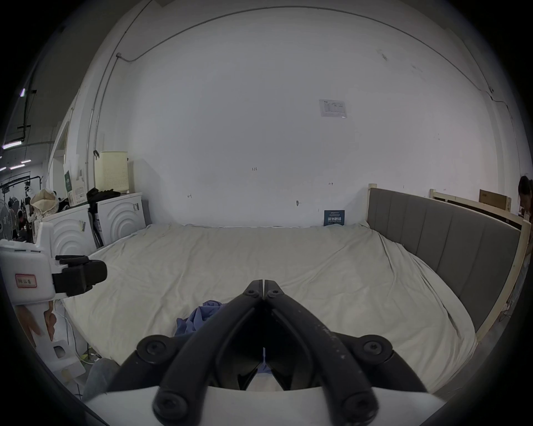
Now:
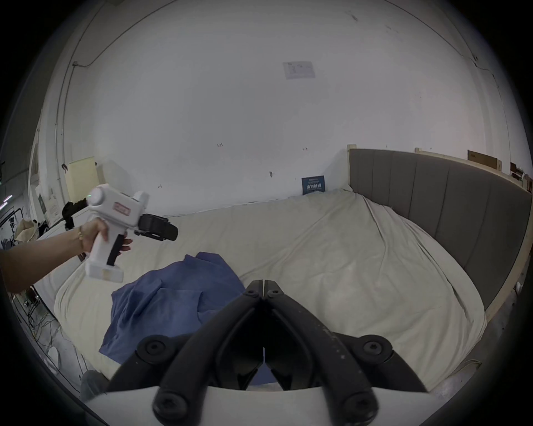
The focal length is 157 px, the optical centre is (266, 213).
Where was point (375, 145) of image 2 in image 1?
[393, 185]
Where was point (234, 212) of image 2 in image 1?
[260, 233]
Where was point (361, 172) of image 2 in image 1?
[378, 211]
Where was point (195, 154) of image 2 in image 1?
[230, 173]
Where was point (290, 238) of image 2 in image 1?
[314, 263]
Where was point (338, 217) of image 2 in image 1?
[356, 249]
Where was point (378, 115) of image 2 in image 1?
[399, 157]
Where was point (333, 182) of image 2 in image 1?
[352, 217]
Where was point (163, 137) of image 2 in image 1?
[200, 151]
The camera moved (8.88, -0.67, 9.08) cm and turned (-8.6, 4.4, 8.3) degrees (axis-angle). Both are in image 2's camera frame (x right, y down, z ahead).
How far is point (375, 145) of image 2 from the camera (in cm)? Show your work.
Same point in image 1: (393, 185)
Lens distortion: too large to triangulate
Depth by eye ≈ 101.0 cm
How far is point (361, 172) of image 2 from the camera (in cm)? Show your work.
Same point in image 1: (378, 211)
Lens distortion: too large to triangulate
Depth by eye ≈ 83.9 cm
